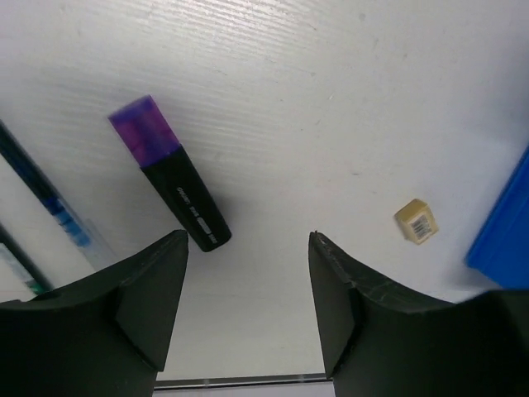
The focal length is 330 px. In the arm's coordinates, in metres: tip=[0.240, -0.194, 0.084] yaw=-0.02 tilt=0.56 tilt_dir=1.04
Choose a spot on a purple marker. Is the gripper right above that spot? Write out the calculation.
Purple marker: pixel (140, 124)
Going straight down, the gripper lands at: (218, 184)
Offset right in the image ~ -0.043 m
Offset up in the image ~ 0.043 m
Image right, in the arm's axes = (cos(yaw), sin(yaw)) = (cos(-0.02), sin(-0.02)) = (1.000, -0.020)
Image up, in the arm's axes = (-sin(yaw), cos(yaw)) = (0.020, 1.000)
Move = offset right * image right + offset up * image up = -0.043 * (1.000, -0.020) + 0.043 * (0.020, 1.000) = (-0.042, 0.044) m
New position = tip + move = (0.240, -0.194) + (-0.042, 0.044) = (0.198, -0.150) m
Length of the move = sqrt((-0.042)**2 + 0.044**2) = 0.061 m
Lined up (within 0.02 m)? 0.061 >= 0.02, so no
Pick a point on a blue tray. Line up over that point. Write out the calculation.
Blue tray: pixel (498, 252)
Going straight down, the gripper lands at: (218, 184)
Offset right in the image ~ 0.241 m
Offset up in the image ~ -0.079 m
Image right, in the arm's axes = (cos(yaw), sin(yaw)) = (cos(-0.02), sin(-0.02)) = (1.000, -0.020)
Image up, in the arm's axes = (-sin(yaw), cos(yaw)) = (0.020, 1.000)
Move = offset right * image right + offset up * image up = 0.241 * (1.000, -0.020) + (-0.079) * (0.020, 1.000) = (0.239, -0.084) m
New position = tip + move = (0.240, -0.194) + (0.239, -0.084) = (0.479, -0.278) m
Length of the move = sqrt(0.239**2 + (-0.084)**2) = 0.253 m
Lined up before moving (within 0.02 m)? 0.253 >= 0.02, so no
